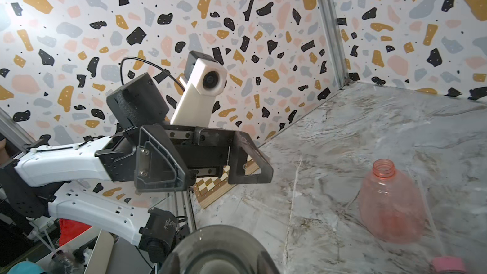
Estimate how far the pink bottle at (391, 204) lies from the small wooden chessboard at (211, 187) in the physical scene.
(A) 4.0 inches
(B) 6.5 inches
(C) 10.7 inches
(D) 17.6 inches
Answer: (D)
